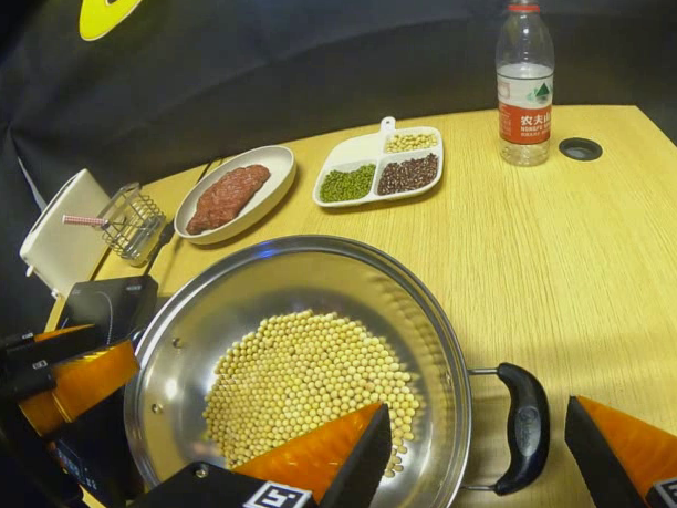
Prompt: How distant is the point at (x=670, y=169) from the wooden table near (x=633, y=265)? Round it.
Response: roughly 19 cm

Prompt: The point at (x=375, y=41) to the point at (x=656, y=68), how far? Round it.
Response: roughly 42 cm

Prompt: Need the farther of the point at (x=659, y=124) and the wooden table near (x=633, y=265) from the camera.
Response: the point at (x=659, y=124)

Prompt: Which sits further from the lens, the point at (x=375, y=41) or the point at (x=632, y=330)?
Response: the point at (x=375, y=41)

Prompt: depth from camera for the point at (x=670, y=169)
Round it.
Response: roughly 26 cm

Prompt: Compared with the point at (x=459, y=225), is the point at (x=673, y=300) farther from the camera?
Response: no

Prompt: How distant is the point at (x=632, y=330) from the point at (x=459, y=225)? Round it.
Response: roughly 19 cm

